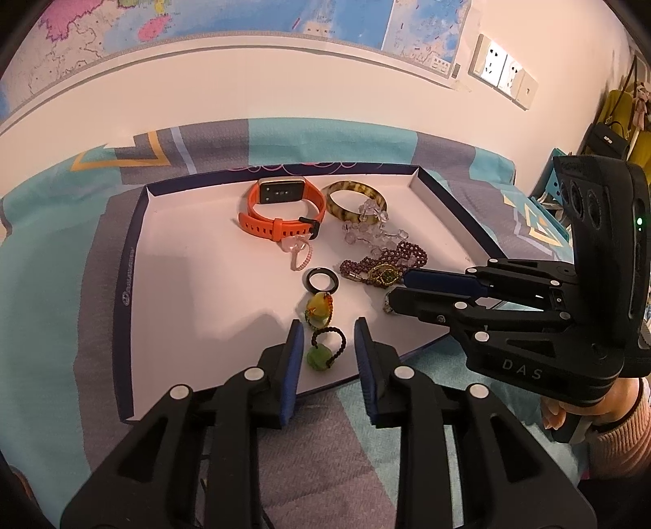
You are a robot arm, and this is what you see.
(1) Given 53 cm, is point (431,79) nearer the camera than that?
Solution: Yep.
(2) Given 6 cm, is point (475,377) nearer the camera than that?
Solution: Nope.
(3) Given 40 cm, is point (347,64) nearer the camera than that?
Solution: Yep.
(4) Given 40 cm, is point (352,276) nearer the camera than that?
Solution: Yep.
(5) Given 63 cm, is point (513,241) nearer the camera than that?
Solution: Yep.
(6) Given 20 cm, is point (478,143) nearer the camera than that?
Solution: Nope.
